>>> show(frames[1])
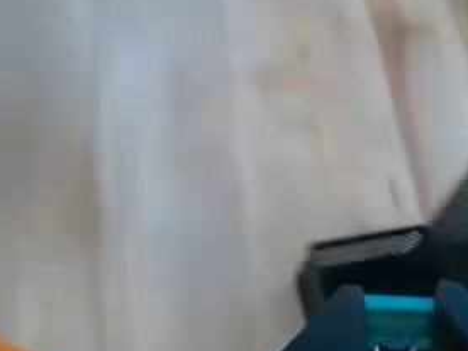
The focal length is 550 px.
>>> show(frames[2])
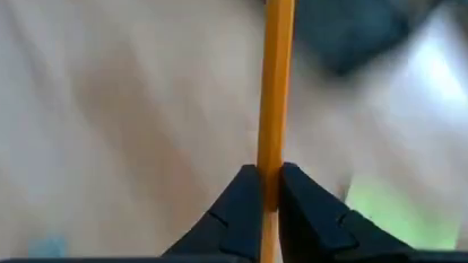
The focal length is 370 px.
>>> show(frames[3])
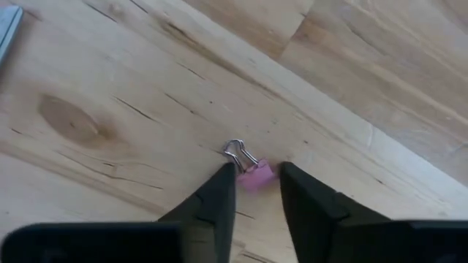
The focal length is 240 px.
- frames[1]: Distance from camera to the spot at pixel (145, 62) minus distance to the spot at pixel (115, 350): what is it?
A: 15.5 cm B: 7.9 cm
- B
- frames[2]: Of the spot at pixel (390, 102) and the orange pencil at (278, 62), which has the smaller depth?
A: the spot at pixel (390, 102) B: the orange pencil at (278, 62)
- B
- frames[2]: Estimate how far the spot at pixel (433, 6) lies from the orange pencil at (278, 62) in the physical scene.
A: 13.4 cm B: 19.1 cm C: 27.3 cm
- C
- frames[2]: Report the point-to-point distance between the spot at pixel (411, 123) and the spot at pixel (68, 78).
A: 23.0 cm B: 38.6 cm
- A
